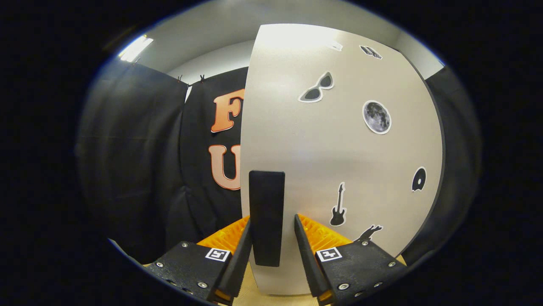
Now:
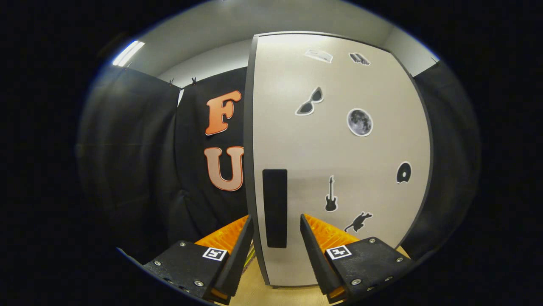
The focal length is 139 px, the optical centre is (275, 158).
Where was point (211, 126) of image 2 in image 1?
[216, 123]
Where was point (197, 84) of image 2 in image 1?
[205, 81]
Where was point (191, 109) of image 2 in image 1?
[198, 105]
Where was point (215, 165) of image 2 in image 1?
[218, 163]
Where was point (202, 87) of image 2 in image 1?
[209, 84]
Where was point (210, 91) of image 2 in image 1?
[217, 88]
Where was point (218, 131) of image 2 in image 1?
[224, 129]
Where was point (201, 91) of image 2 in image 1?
[209, 88]
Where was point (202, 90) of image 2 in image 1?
[210, 87]
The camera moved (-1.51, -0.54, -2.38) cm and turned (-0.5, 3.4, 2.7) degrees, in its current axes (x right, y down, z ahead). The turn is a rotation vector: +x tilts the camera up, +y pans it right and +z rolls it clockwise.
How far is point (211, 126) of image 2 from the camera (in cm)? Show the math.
In image 1: (216, 123)
Lens distortion: too large to triangulate
Depth: about 74.1 cm
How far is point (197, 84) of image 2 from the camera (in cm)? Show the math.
In image 1: (205, 81)
Lens distortion: too large to triangulate
Depth: about 73.9 cm
